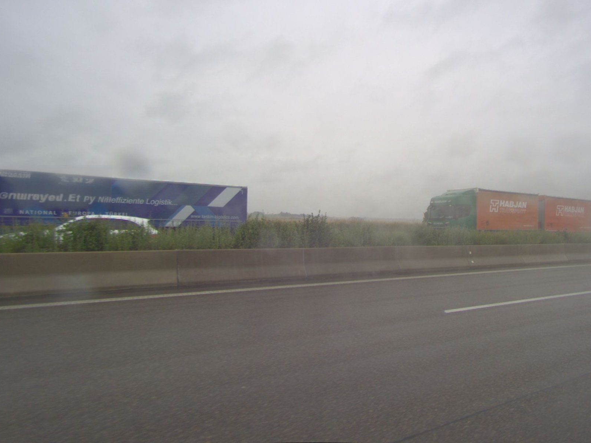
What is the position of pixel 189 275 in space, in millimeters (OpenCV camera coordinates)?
(-2608, 1285, 9179)

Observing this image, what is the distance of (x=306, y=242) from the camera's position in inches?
443

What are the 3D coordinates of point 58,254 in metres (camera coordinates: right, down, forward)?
(-5.10, 0.70, 8.18)

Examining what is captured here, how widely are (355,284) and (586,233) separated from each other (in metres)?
17.6

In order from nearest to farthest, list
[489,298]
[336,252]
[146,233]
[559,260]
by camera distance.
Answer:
1. [489,298]
2. [146,233]
3. [336,252]
4. [559,260]

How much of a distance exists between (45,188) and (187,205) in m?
7.53

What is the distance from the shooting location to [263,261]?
10.1 meters

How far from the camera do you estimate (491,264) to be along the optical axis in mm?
14094

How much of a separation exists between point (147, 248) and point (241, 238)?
8.61ft

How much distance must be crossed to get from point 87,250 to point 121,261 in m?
0.74

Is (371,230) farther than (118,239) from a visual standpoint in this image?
Yes

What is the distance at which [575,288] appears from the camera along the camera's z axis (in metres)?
8.42

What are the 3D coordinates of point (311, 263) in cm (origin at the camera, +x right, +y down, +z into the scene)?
(48, 121, 1078)

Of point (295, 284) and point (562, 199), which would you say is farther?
point (562, 199)

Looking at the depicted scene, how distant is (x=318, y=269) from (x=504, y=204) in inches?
839

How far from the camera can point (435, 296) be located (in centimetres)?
745

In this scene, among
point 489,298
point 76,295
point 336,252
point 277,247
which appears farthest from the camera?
point 336,252

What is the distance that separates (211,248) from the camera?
31.3 feet

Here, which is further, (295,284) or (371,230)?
(371,230)

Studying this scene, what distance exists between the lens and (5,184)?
20127 millimetres

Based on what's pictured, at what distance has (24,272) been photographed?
787 centimetres

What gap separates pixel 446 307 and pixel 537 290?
3.17m

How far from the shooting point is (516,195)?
86.5 ft
